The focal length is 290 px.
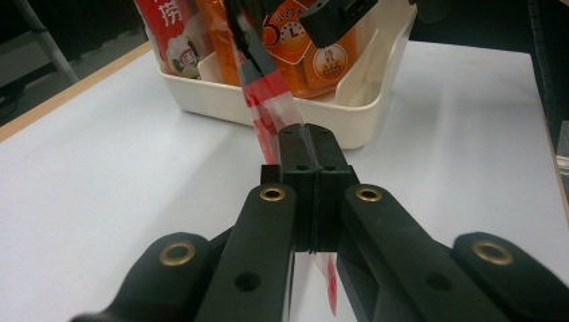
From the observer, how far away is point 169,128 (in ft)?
1.01

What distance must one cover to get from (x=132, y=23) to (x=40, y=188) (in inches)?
98.01

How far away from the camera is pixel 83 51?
2020 millimetres

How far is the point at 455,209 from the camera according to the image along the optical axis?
0.697ft

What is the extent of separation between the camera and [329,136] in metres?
0.12

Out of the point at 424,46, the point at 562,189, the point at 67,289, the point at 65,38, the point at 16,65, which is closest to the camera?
the point at 67,289

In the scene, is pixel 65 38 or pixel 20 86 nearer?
pixel 20 86

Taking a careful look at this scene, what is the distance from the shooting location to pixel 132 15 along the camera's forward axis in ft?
7.36

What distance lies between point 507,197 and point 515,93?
15.6cm

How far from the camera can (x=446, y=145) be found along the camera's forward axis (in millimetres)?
259

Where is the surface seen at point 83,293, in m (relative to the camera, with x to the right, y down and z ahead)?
(-0.131, 0.086, 0.188)

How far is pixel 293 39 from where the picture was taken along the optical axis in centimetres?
27.0

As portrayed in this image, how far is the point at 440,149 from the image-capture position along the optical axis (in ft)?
0.84

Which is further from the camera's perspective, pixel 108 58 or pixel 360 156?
pixel 108 58

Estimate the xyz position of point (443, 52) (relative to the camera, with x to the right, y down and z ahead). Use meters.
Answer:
(0.209, -0.143, 0.381)

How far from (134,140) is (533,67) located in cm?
45.7

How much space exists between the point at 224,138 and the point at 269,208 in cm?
22.6
